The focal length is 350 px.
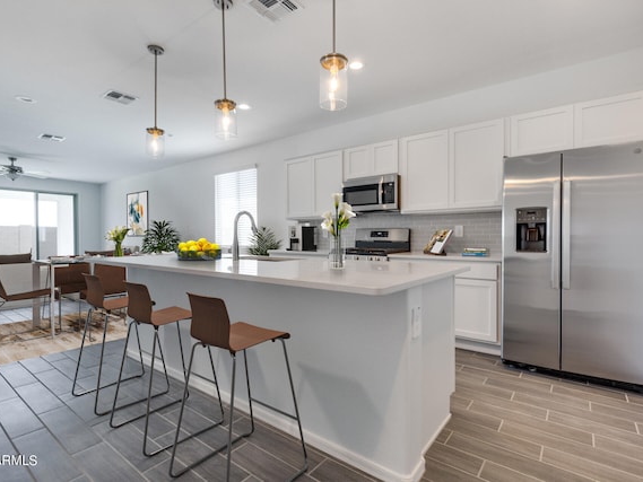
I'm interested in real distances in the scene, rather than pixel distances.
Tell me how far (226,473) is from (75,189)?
1036cm

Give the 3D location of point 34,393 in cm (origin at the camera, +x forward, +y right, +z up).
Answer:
(255, -211, -112)

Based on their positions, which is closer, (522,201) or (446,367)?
(446,367)

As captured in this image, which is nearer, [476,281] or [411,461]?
[411,461]

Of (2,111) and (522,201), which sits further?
(2,111)

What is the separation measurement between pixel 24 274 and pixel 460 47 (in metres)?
6.38

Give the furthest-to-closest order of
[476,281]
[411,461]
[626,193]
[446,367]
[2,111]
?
[2,111] > [476,281] > [626,193] > [446,367] > [411,461]

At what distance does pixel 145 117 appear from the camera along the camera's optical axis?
4.57 m

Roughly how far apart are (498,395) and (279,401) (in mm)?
1581

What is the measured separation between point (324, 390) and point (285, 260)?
1.30 meters

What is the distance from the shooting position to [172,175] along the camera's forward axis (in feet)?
25.2

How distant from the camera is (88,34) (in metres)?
2.68

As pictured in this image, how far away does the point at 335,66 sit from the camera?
1.92m

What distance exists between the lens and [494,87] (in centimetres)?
368

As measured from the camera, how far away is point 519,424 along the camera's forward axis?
211 cm

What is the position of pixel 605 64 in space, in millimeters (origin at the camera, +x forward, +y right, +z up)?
(3142, 2545, 1581)

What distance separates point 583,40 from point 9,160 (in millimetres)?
9131

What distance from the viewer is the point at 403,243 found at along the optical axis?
4.27m

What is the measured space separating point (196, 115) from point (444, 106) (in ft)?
10.1

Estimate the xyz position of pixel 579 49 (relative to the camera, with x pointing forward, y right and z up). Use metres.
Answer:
(2.98, 2.19, 1.63)

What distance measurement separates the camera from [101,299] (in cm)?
247

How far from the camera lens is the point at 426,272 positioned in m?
1.78

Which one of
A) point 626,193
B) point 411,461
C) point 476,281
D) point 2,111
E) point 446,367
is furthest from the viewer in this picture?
point 2,111
